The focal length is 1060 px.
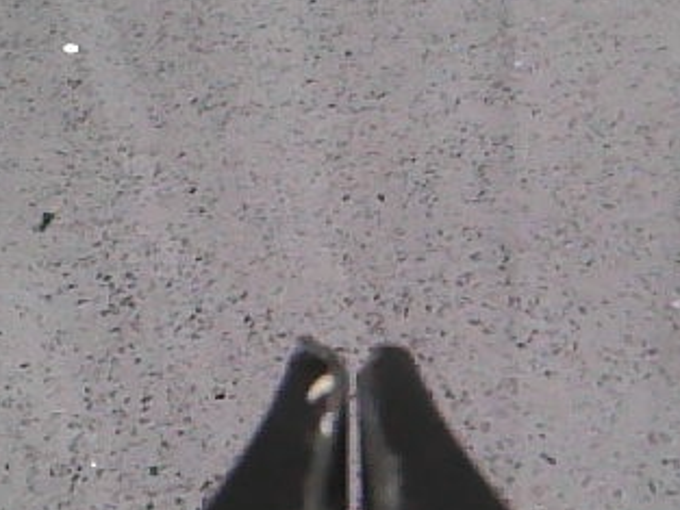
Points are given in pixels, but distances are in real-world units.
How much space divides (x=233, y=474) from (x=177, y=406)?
216 millimetres

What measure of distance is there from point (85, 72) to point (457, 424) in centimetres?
21.3

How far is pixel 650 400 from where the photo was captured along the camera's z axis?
287mm

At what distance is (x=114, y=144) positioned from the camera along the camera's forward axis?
0.379 m

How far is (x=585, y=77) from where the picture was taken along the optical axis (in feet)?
1.238

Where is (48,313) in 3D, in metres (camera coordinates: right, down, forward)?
(-0.088, 0.017, 0.329)

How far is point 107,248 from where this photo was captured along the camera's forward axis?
34.5cm

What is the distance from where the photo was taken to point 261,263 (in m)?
0.333

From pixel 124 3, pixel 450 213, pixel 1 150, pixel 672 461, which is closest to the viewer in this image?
pixel 672 461

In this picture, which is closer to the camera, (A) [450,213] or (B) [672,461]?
(B) [672,461]

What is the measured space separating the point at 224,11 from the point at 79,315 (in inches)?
6.28

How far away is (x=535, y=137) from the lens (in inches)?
14.14

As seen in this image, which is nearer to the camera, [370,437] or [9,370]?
[370,437]

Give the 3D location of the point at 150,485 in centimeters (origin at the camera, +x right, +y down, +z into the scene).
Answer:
(-4.9, 5.9, 28.6)

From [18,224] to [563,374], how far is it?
7.24 inches

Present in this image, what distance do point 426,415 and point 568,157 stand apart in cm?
26.6

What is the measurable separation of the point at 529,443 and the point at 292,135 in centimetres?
14.4

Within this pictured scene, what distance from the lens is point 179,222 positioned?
35.0 cm

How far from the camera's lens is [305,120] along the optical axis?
0.378 meters

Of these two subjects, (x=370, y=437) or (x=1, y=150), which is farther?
(x=1, y=150)

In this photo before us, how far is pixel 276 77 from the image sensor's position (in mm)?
396

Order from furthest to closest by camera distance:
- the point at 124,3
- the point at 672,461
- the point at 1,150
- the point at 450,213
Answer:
the point at 124,3, the point at 1,150, the point at 450,213, the point at 672,461

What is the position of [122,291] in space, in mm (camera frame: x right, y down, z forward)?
(-67, 11, 332)
